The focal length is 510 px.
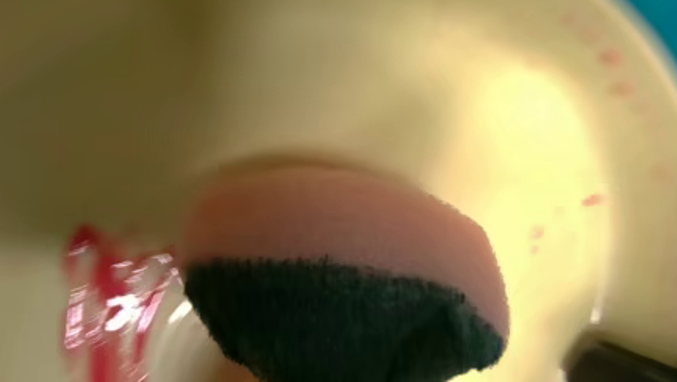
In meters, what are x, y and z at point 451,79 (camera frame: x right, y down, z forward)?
(0.022, -0.022, 0.100)

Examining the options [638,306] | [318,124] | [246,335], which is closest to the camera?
[246,335]

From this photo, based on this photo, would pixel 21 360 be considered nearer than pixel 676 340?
Yes

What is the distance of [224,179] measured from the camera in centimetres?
9.4

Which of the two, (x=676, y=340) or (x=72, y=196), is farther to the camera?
(x=676, y=340)

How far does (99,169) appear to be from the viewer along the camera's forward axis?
0.292ft

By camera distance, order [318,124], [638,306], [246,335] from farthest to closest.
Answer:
[638,306]
[318,124]
[246,335]

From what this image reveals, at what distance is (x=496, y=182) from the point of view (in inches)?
4.46

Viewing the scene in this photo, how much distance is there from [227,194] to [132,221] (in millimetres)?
19

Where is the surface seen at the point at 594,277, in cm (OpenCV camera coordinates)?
(6.6, 2.2, 13.1)

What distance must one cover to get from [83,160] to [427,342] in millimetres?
65

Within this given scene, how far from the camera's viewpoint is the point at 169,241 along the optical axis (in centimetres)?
9.7

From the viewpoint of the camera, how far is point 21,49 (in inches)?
3.07

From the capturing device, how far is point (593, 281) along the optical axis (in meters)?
0.132

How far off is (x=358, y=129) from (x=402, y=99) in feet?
0.033

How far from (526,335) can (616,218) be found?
0.037 m

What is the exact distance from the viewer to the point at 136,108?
0.087 metres

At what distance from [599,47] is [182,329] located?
0.104 m

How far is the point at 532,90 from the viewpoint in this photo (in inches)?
4.14

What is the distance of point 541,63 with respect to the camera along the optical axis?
0.338ft

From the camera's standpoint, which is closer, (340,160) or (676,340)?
(340,160)

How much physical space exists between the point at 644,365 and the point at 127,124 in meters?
0.131

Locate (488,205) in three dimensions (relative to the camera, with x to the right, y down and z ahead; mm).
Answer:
(34, 3, 115)
